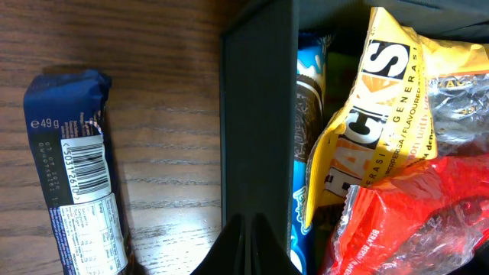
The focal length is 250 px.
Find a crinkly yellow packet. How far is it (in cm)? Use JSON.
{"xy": [377, 136], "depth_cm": 12.3}
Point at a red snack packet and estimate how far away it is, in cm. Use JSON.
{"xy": [413, 228], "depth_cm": 11.0}
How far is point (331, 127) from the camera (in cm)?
12.4
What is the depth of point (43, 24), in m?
0.121
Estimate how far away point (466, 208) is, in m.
0.126
